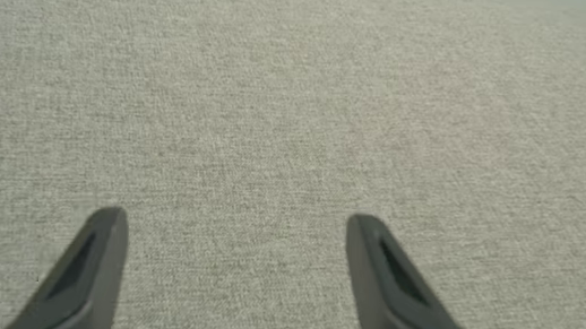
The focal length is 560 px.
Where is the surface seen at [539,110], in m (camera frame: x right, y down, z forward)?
(0.124, -0.027, 0.300)

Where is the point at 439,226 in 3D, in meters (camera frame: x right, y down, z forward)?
(0.055, 0.024, 0.218)

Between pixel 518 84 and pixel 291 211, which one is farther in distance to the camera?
pixel 518 84

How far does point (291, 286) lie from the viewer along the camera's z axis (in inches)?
7.03

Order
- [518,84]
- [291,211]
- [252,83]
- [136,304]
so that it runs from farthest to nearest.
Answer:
[518,84] → [252,83] → [291,211] → [136,304]

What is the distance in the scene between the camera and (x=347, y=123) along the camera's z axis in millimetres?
244

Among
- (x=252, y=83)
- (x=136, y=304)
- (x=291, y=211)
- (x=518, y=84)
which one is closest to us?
(x=136, y=304)

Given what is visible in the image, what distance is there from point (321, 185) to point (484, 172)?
0.261ft

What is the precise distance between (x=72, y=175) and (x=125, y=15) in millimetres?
106

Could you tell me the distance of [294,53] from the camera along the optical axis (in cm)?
27.1

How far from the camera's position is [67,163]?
0.599 ft

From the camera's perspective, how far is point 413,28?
32.5cm

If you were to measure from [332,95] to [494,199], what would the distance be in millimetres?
82

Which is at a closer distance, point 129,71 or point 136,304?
point 136,304

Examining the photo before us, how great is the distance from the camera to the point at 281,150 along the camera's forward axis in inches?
8.68

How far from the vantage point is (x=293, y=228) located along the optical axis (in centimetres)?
19.4

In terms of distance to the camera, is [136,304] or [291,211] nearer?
[136,304]

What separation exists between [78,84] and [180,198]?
0.223 feet

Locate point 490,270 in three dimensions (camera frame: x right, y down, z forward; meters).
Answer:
(0.071, 0.039, 0.210)

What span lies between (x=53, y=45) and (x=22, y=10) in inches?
1.16

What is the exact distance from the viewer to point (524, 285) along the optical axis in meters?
0.211

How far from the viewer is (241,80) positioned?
24.4 cm

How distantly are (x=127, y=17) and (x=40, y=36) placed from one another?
0.143 feet
